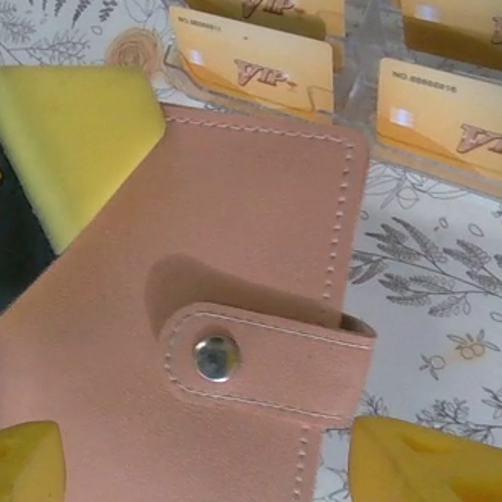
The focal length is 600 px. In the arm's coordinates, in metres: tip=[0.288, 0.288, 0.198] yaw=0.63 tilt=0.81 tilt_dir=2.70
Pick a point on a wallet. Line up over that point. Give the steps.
Wallet: at (189, 351)
Where the gripper would land: (289, 429)
Error right in the image: about -0.018 m
Error up in the image: about 0.017 m
Image right, in the arm's axes = (cos(yaw), sin(yaw)) = (cos(0.63), sin(0.63)) = (0.808, 0.589)
Image up, in the arm's axes = (-sin(yaw), cos(yaw)) = (-0.589, 0.808)
Move = error right * image right + error up * image up = -0.018 * (0.808, 0.589) + 0.017 * (-0.589, 0.808) = (-0.025, 0.003) m
New position = tip + move = (0.288, 0.288) + (-0.025, 0.003) = (0.263, 0.291) m
Length of the move = sqrt((-0.025)^2 + 0.003^2) = 0.025 m
Lined up to begin with (within 0.02 m)? 0.025 >= 0.02, so no
